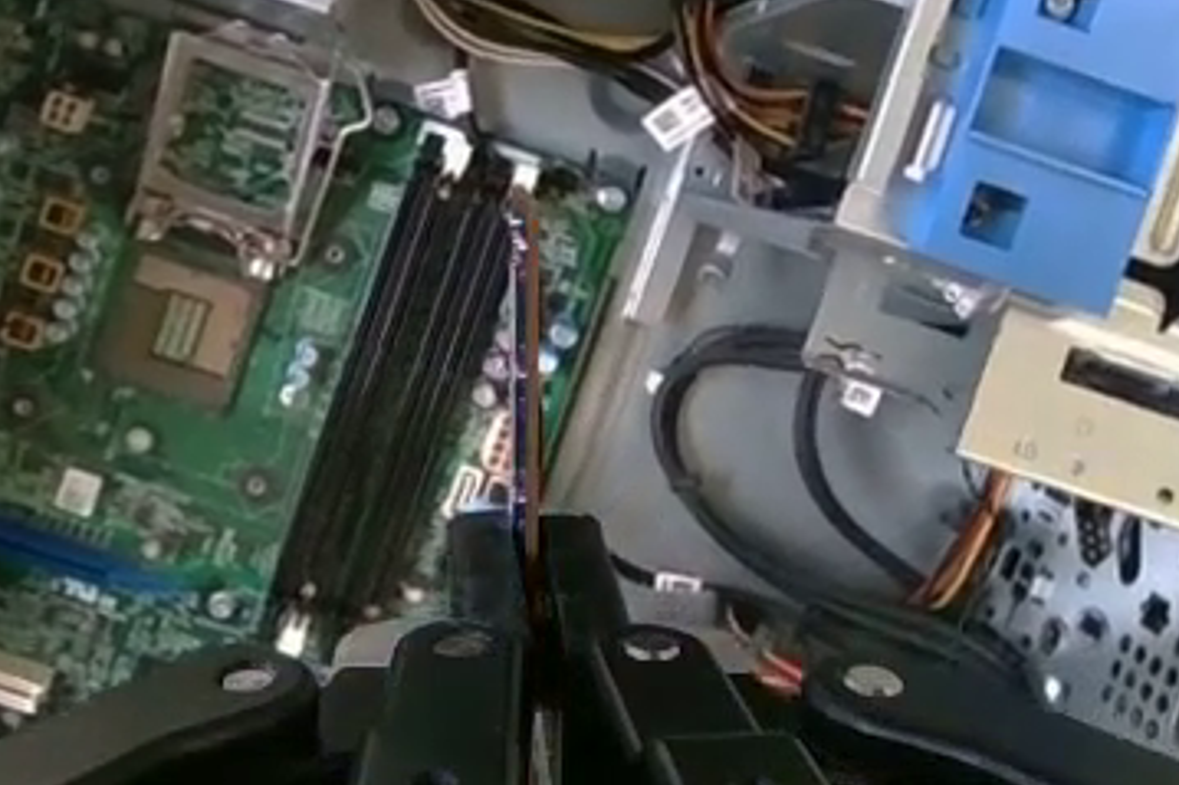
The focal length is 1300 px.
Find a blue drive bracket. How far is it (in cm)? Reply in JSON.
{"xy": [1085, 4], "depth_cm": 24.3}
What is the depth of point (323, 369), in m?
0.395
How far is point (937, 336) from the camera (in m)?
0.355
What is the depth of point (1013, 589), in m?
0.397
